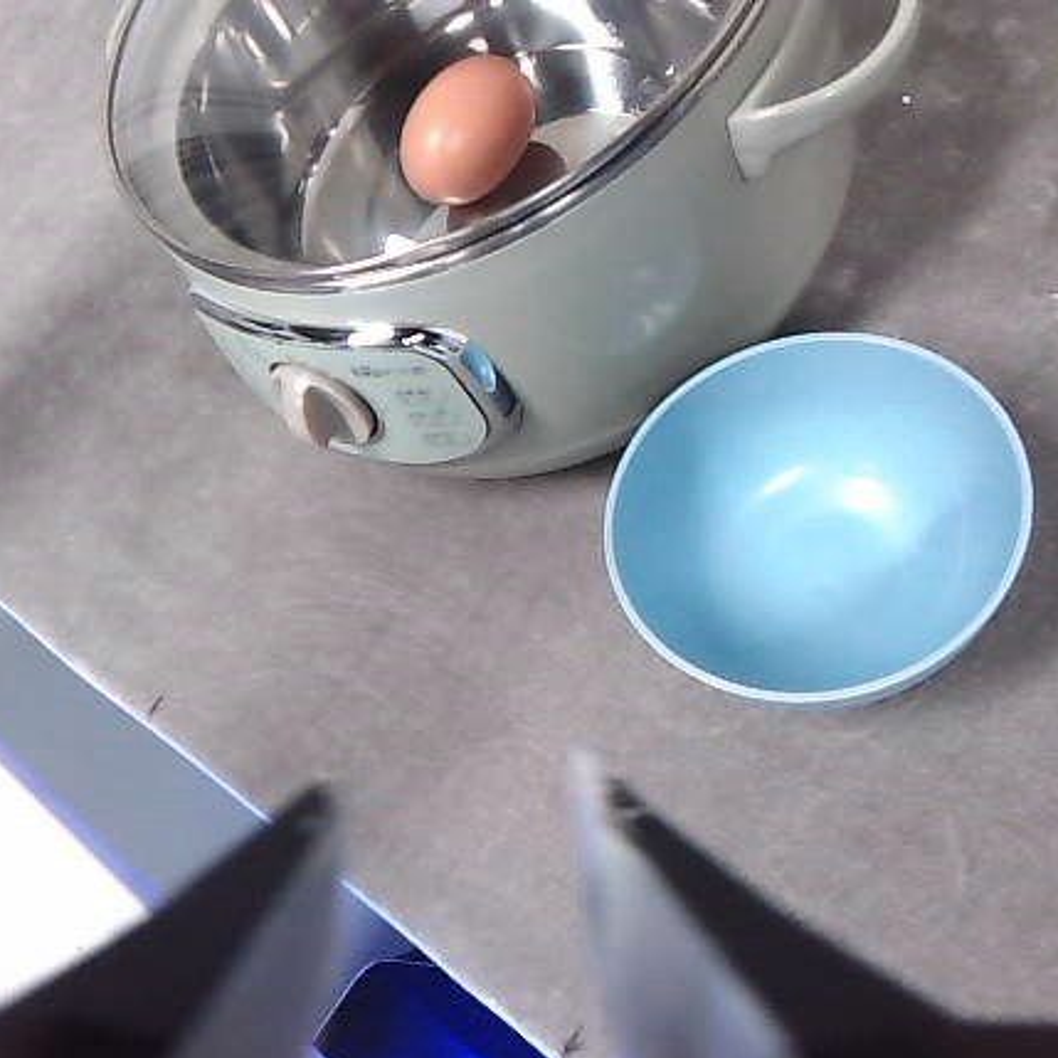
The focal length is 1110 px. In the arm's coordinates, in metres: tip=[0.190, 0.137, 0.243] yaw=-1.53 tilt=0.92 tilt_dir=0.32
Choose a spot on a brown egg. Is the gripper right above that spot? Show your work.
Brown egg: at (474, 117)
Where the gripper would land: (735, 1039)
Gap right in the picture ~ -0.049 m
Gap up in the picture ~ 0.306 m
Picture right, in the arm's axes = (cos(yaw), sin(yaw)) = (cos(-1.53), sin(-1.53)) = (0.041, -0.999)
Picture up, in the arm's axes = (-sin(yaw), cos(yaw)) = (0.999, 0.041)
Move = gap right * picture right + gap up * picture up = -0.049 * (0.041, -0.999) + 0.306 * (0.999, 0.041) = (0.304, 0.061) m
Target = tip + move = (0.190, 0.137) + (0.304, 0.061) = (0.494, 0.198) m
Distance to move = sqrt(0.304**2 + 0.061**2) = 0.310 m
Lined up (within 0.02 m)? 0.310 >= 0.02, so no
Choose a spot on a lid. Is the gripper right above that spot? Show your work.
Lid: at (255, 109)
Where the gripper would land: (735, 1039)
Gap right in the picture ~ -0.136 m
Gap up in the picture ~ 0.333 m
Picture right, in the arm's axes = (cos(yaw), sin(yaw)) = (cos(-1.53), sin(-1.53)) = (0.041, -0.999)
Picture up, in the arm's axes = (-sin(yaw), cos(yaw)) = (0.999, 0.041)
Move = gap right * picture right + gap up * picture up = -0.136 * (0.041, -0.999) + 0.333 * (0.999, 0.041) = (0.327, 0.150) m
Target = tip + move = (0.190, 0.137) + (0.327, 0.150) = (0.517, 0.287) m
Distance to move = sqrt(0.327**2 + 0.150**2) = 0.360 m
Lined up (within 0.02 m)? 0.360 >= 0.02, so no
